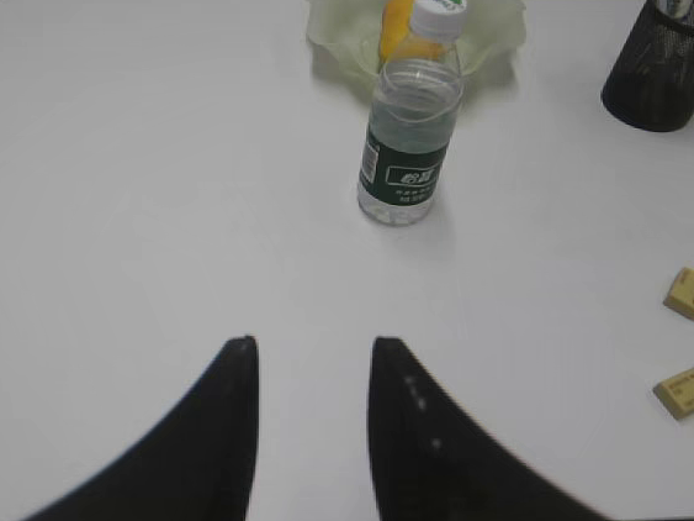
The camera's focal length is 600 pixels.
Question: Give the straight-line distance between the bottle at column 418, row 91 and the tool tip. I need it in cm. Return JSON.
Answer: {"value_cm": 28}

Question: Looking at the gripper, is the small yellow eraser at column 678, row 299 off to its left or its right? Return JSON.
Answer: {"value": "right"}

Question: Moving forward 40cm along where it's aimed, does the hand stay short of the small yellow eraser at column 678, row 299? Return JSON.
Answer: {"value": false}

